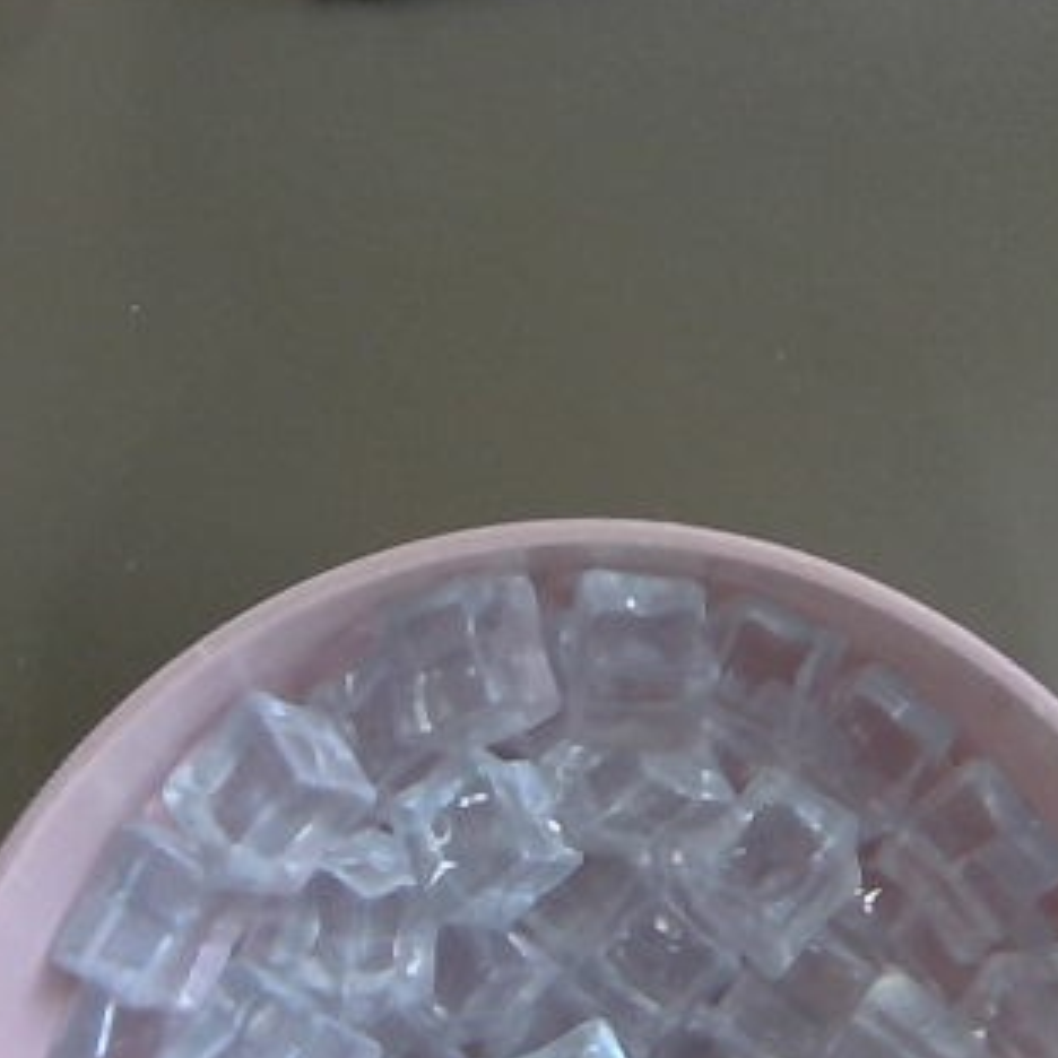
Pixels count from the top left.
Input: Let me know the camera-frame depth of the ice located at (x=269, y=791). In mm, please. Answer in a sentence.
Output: The camera sees the ice located at (x=269, y=791) at a depth of 258 mm.
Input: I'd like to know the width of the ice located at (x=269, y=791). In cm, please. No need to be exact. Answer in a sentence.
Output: Edge to edge, the ice located at (x=269, y=791) spans 3 cm.
